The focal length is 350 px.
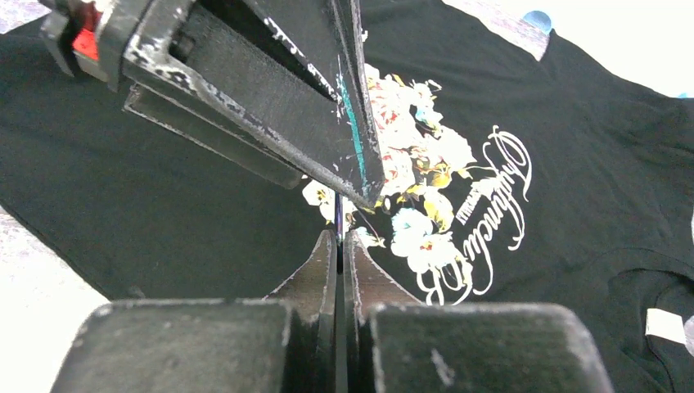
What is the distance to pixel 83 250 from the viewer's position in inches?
9.53

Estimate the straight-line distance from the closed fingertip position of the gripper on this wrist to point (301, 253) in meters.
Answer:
0.136

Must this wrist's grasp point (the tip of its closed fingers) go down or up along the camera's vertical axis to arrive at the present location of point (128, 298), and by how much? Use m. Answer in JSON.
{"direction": "down", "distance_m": 0.051}

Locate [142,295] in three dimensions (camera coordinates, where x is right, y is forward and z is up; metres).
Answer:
(-0.138, 0.239, -0.067)

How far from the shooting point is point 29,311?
0.222 m

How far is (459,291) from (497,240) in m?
0.072

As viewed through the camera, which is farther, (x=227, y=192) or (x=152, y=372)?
(x=227, y=192)

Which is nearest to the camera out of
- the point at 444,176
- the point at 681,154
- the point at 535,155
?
the point at 444,176

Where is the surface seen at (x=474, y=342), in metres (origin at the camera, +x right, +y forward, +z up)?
(0.012, 0.032, -0.013)

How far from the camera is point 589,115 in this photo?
17.70 inches

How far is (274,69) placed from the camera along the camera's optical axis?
0.092 m

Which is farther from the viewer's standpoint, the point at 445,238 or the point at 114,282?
the point at 445,238

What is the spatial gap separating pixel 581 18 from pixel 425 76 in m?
0.298

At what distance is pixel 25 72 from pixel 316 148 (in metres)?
0.315

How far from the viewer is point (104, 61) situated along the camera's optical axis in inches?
2.84

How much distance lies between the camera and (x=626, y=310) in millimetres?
326

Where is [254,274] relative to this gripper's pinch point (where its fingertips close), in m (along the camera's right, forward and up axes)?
(-0.066, 0.114, -0.041)

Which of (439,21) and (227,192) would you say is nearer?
(227,192)

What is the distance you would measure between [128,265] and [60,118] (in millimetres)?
136

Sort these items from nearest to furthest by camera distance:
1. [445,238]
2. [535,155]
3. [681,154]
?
[445,238] < [535,155] < [681,154]

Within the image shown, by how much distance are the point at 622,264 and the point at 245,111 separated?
413mm

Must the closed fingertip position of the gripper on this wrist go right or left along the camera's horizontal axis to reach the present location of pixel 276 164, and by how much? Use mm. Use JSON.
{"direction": "left", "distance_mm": 31}

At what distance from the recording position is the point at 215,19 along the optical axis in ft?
0.266

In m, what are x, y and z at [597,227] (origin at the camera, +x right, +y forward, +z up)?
(0.265, 0.369, -0.031)

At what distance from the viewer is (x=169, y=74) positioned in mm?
68

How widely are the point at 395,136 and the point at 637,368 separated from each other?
0.946ft

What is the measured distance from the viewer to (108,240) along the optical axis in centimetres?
24.8
